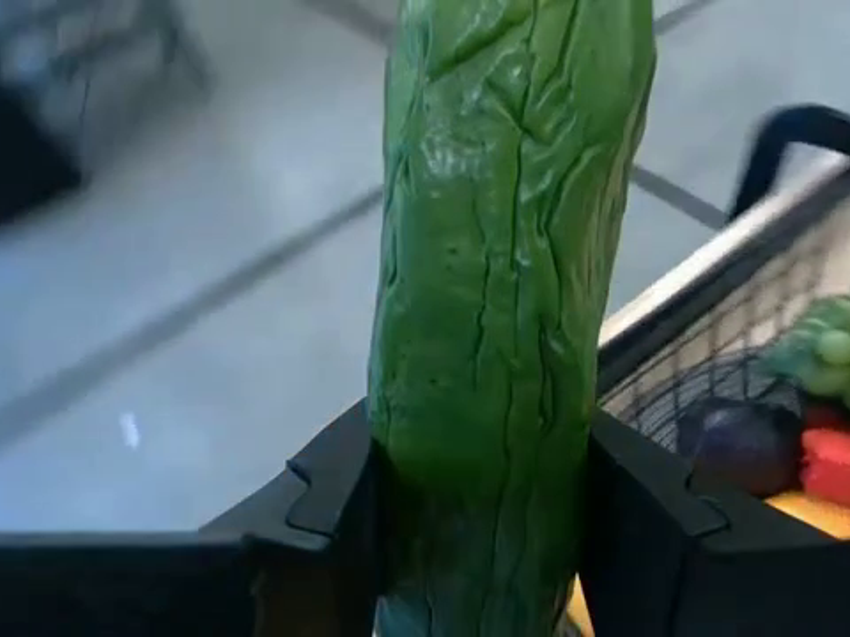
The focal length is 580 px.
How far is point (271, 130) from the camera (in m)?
2.280
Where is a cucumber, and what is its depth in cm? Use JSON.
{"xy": [517, 76], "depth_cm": 6.9}
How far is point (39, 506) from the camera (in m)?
1.441
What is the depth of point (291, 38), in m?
2.728
